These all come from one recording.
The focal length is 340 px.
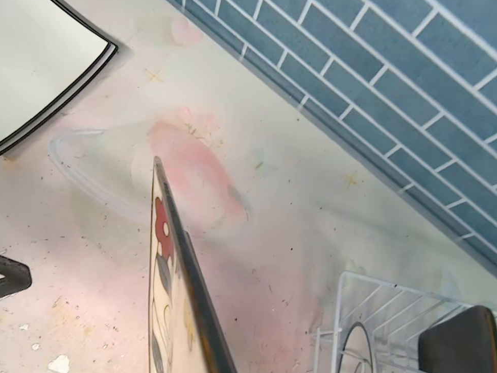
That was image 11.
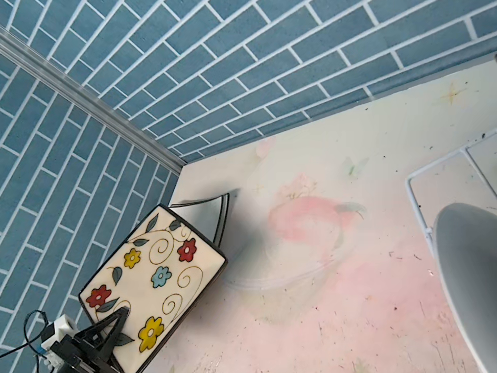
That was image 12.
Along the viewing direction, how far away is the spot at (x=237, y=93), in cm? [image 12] 69.0
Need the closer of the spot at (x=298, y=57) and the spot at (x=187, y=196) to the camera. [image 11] spot at (x=187, y=196)
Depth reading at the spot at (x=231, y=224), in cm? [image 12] 66.5
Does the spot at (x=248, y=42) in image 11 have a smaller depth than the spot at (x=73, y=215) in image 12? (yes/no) Yes
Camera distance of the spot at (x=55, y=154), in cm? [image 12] 78.2
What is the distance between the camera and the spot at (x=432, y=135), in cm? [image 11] 50.0
